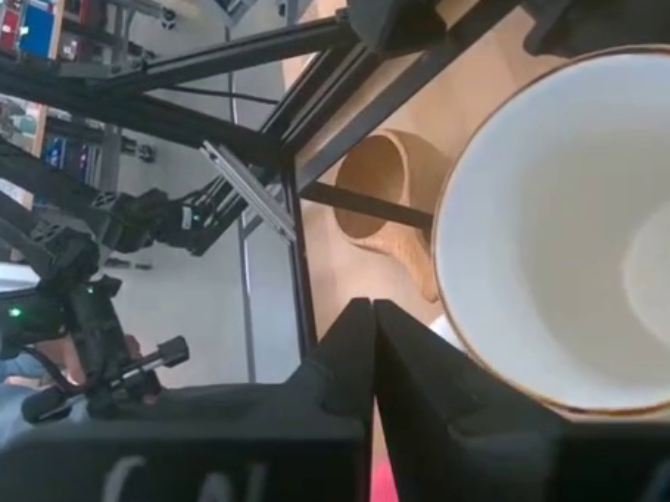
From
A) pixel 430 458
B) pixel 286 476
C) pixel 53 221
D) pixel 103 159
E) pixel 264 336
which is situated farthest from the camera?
pixel 103 159

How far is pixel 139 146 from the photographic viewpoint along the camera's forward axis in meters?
4.040

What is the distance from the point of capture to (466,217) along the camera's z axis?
0.502ft

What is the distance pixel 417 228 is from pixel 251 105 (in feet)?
1.239

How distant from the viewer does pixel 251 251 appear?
245.2 cm

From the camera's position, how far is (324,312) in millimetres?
492

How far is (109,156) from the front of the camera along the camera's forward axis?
3.897m

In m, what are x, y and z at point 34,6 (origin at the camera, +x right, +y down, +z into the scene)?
(-2.525, -2.054, 3.915)

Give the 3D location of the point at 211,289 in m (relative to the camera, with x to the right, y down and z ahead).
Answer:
(-0.707, 0.218, 2.724)

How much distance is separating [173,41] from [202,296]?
9.390ft

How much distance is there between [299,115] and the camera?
1.860 ft

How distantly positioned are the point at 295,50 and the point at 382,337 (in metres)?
0.413

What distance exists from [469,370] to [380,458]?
1.076 feet

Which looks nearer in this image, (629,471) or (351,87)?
(629,471)

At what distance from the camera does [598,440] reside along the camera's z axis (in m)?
0.035

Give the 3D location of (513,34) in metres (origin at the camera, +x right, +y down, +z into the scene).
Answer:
(0.129, -0.157, 0.346)

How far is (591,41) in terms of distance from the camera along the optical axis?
0.139 meters

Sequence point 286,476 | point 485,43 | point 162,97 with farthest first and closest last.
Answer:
point 162,97
point 485,43
point 286,476

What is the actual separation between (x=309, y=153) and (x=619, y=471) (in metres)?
0.543

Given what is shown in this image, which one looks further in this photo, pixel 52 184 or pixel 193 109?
pixel 52 184

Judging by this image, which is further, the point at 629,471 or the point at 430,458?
the point at 430,458

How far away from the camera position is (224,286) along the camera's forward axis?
2605 millimetres
